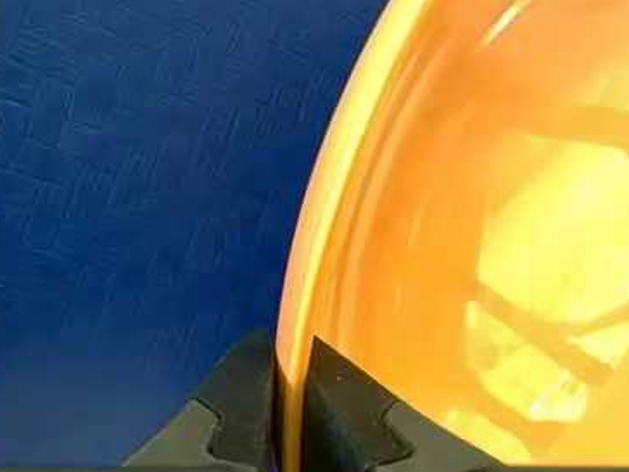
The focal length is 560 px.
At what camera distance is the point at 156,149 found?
0.146 metres

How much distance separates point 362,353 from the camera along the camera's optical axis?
0.422 feet

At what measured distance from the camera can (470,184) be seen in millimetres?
137

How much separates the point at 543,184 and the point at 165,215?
95mm

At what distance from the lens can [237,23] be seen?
15.4 centimetres

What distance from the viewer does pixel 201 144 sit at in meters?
0.151

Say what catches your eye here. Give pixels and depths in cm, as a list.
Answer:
- blue tray floor [4,168]: 12.9 cm

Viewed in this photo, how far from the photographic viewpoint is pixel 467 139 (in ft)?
0.437

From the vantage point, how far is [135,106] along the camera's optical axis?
0.142 metres

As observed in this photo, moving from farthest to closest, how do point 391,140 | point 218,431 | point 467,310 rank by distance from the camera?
point 467,310
point 391,140
point 218,431

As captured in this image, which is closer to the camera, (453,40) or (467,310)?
(453,40)

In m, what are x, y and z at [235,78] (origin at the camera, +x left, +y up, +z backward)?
(0.022, 0.043, -0.154)

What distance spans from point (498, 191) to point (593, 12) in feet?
0.141

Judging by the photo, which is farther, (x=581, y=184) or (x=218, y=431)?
(x=581, y=184)

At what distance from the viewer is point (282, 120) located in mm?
161

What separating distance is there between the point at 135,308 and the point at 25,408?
38 millimetres

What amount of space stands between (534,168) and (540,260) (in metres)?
0.023

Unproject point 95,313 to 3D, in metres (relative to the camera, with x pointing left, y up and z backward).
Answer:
(0.058, -0.021, -0.141)
